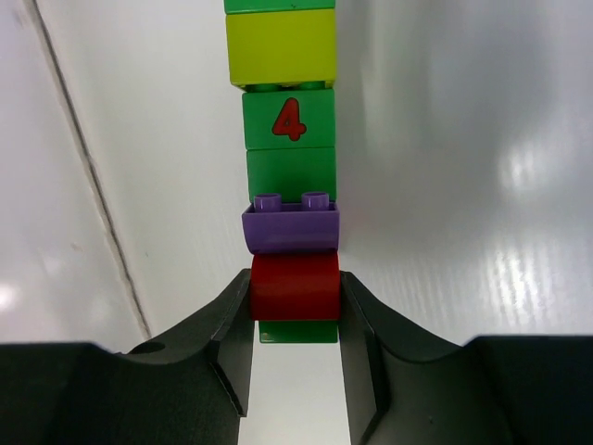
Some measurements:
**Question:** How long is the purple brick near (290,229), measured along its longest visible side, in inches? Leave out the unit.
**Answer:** 1.2

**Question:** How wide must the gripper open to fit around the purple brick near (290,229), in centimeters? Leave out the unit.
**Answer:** 1.7

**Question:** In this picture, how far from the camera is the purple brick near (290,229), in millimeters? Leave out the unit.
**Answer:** 122

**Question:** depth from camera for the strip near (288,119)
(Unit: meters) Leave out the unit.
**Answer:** 0.123

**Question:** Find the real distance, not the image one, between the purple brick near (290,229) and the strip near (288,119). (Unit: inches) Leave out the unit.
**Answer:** 1.5

